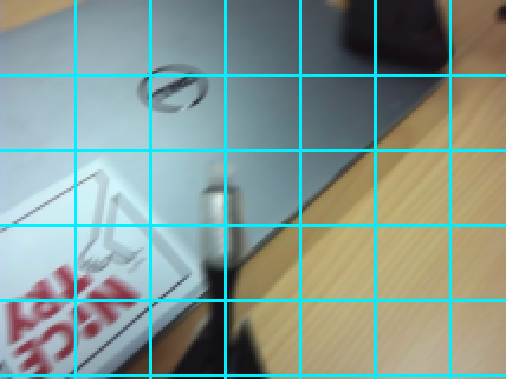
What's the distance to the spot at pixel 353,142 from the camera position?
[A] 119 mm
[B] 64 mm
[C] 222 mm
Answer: C
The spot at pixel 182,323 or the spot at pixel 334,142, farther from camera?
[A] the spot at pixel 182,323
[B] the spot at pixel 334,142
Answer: B
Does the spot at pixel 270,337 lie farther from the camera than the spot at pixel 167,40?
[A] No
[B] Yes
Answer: A
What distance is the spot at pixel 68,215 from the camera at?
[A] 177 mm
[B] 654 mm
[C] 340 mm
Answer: A
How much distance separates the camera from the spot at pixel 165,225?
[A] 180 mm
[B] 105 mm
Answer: A
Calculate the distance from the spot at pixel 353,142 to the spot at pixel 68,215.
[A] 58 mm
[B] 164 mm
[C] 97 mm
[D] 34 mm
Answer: B
